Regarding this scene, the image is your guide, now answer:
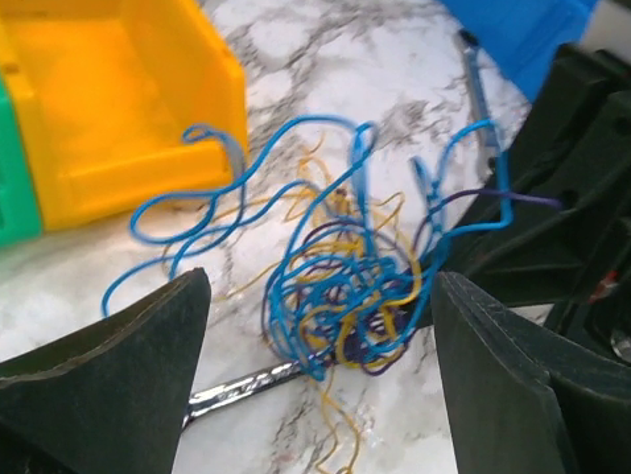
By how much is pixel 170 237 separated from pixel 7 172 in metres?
0.097

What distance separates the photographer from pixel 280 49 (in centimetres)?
44.9

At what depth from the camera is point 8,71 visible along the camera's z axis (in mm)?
236

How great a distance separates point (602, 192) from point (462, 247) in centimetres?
5.8

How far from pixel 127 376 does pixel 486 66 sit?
586mm

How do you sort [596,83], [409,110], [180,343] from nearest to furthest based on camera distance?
[180,343], [596,83], [409,110]

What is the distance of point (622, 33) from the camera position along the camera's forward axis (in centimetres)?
19.1

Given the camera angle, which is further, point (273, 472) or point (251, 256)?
point (251, 256)

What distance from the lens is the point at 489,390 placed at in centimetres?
9.3

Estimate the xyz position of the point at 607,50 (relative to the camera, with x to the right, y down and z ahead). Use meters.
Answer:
(0.119, -0.076, 0.199)

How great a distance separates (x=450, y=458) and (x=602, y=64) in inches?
9.47

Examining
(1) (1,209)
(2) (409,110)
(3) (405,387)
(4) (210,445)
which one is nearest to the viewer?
(1) (1,209)

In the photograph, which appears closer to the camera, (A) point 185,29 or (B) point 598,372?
(B) point 598,372

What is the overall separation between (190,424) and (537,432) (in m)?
0.231

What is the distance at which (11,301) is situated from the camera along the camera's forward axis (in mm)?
266

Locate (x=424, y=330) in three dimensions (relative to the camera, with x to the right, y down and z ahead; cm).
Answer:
(7.6, 6.5, 35.8)

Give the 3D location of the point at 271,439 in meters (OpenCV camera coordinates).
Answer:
(-0.023, 0.108, 0.281)

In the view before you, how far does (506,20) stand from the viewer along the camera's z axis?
0.563 meters

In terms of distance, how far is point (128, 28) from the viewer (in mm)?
377

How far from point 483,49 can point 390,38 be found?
0.142 m

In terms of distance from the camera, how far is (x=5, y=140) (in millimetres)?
235

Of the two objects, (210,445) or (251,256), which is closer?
(210,445)

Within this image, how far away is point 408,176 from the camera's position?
432 millimetres
